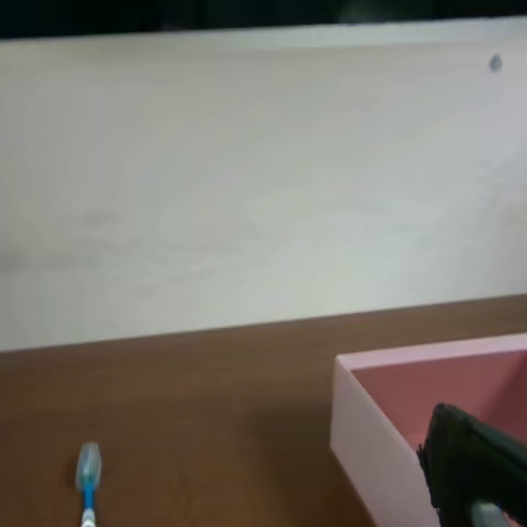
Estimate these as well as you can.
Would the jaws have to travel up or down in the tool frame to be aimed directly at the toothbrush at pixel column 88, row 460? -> down
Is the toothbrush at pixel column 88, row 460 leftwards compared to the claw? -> yes
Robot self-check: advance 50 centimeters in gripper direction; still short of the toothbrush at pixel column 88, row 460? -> no
